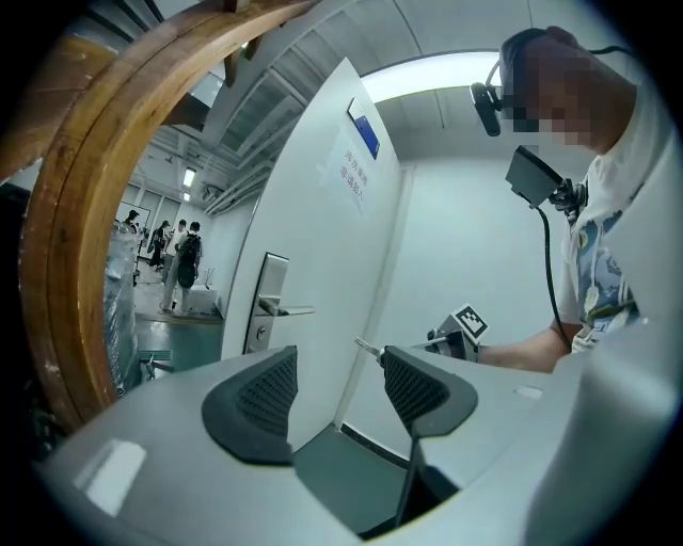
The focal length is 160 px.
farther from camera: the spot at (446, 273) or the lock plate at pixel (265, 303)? the spot at (446, 273)
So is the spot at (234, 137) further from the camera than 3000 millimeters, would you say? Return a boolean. false
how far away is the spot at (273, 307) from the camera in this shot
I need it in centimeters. approx. 35.0 centimeters
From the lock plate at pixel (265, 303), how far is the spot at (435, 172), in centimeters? approx. 124.0 centimeters
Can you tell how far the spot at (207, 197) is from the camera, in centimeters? approx. 318.9 centimeters
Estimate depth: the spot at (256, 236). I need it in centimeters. approx. 32.6 centimeters
